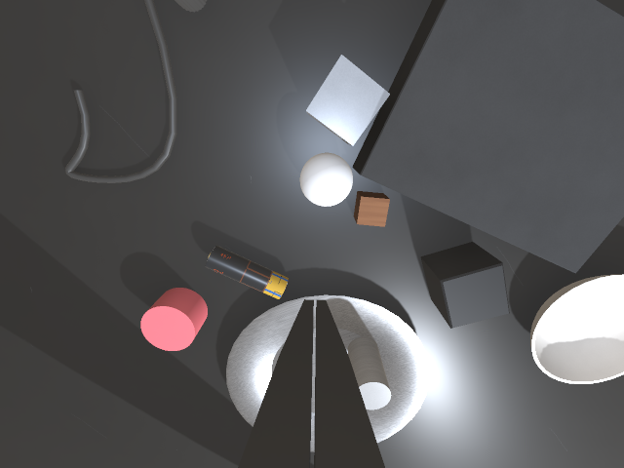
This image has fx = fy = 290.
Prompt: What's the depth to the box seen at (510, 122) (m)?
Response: 0.176m

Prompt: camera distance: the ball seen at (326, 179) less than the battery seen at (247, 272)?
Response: yes

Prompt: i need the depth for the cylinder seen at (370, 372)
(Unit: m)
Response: 0.238m

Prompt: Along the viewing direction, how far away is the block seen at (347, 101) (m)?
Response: 0.181m

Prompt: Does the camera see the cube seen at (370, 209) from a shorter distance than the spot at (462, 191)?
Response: no

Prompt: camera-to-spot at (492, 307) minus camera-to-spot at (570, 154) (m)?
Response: 0.039m

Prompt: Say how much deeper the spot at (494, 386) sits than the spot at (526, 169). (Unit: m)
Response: 0.120m

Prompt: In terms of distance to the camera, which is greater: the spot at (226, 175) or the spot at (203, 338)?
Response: the spot at (203, 338)

